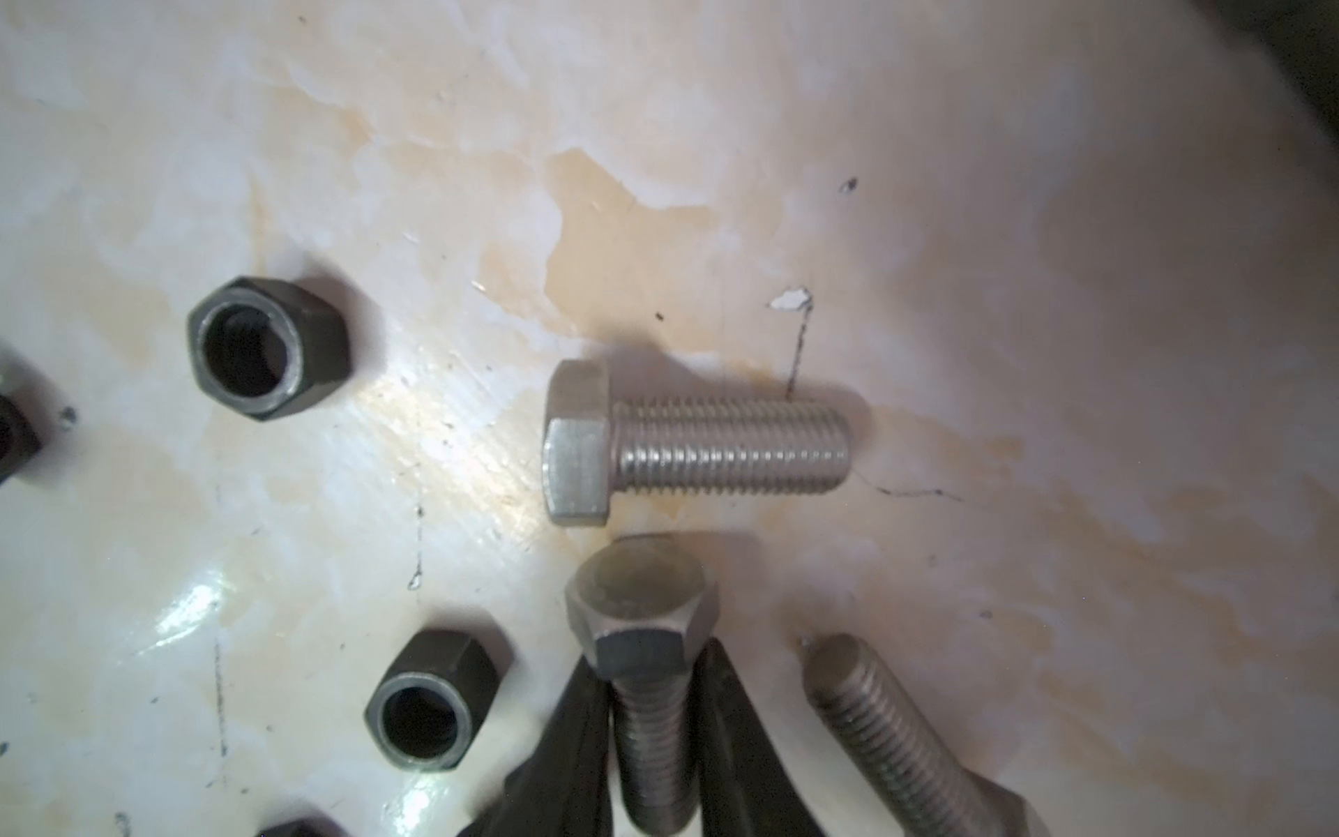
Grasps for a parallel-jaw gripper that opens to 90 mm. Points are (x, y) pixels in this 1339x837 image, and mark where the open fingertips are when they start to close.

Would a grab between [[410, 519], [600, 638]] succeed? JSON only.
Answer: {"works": false, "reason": "misses"}

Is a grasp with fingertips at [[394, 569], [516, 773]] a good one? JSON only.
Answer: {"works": true}

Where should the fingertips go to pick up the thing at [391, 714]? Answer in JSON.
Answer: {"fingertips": [[351, 624], [534, 739]]}

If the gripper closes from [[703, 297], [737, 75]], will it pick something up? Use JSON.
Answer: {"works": false, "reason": "misses"}

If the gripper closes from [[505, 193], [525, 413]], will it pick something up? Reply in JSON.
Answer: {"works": false, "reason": "finger_hits_object"}

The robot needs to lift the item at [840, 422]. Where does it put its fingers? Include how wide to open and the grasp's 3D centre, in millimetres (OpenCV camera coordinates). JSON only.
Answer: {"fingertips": [[695, 536], [703, 331]], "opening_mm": 36, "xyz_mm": [8, 7, 85]}

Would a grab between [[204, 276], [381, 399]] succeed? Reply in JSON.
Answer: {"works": true}

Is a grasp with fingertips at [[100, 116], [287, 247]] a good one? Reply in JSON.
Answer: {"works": false, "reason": "finger_hits_object"}

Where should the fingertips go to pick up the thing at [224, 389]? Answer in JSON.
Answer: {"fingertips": [[266, 211], [310, 474]]}

